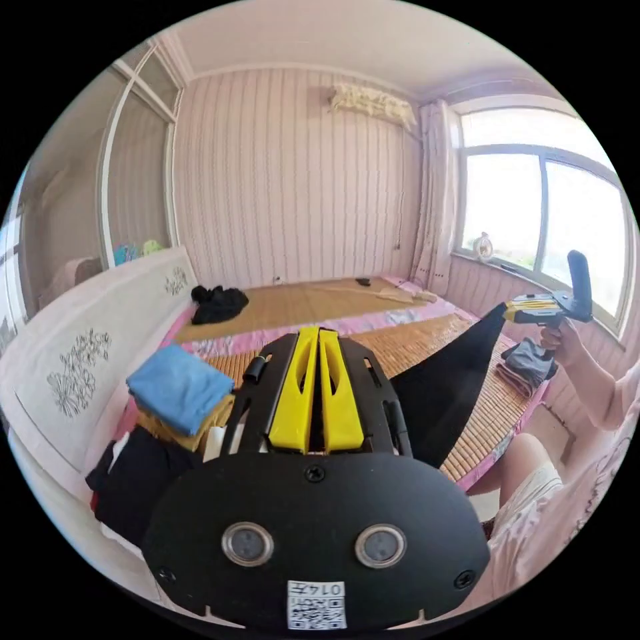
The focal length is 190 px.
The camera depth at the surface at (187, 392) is 0.42 m.
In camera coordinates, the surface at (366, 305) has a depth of 1.39 m.
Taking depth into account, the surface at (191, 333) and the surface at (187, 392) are 0.83 m apart.
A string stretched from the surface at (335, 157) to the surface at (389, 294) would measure 1.44 m.
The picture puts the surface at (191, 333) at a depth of 1.08 m.
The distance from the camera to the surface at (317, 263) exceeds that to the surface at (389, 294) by 0.34 m.
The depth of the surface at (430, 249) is 1.84 m.
